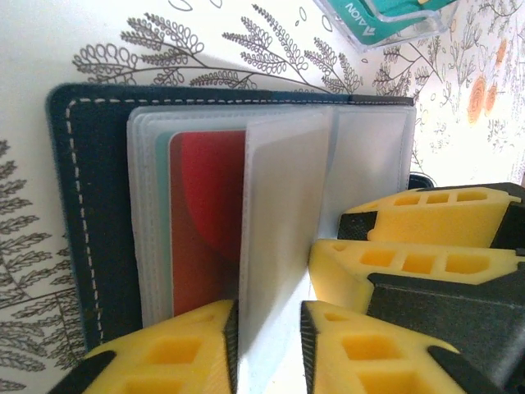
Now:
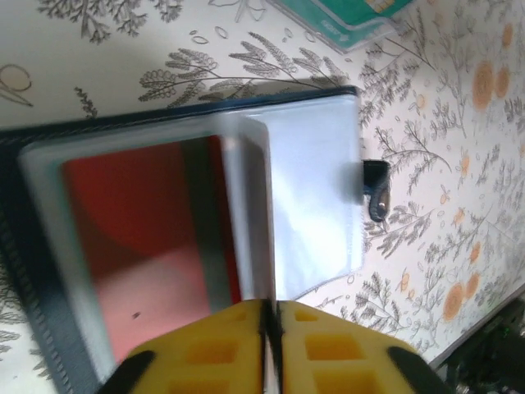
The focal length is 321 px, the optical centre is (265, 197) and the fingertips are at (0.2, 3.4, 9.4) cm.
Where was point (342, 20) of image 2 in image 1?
[375, 6]
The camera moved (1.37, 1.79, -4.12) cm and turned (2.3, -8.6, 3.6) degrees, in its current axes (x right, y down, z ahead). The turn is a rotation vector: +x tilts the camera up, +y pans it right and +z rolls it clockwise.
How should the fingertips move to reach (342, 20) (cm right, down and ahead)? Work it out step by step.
Same point in image 1: (375, 6)
Lens distortion: small
Without the rotation = (375, 6) rotated by (-2.3, 8.6, -3.6) degrees = (416, 4)
Shift in x = 416 - 342 = 74 px
Pixels from centre = 416 - 265 = 151 px
Depth = (focal length * move right - pixels from centre * move ahead) / shift = (321 * 1.37 - 151 * (-4.12)) / 74 = (439.77 - (-622.12)) / 74 = 1061.89 / 74 = 14.3 cm
Right of the camera = (x - centre x) * depth / focal length = (342 - 265) * 14.3 / 321 = 3.4 cm
Down from the camera = (y - centre y) * depth / focal length = (20 - 197) * 14.3 / 321 = -7.9 cm
Offset = (right, down, depth) - fingertips = (3.4, -7.9, 14.3) - (0.2, 3.4, 9.4) = (3.2, -11.3, 4.9) cm
If I closed now, would that point be between the fingertips? no
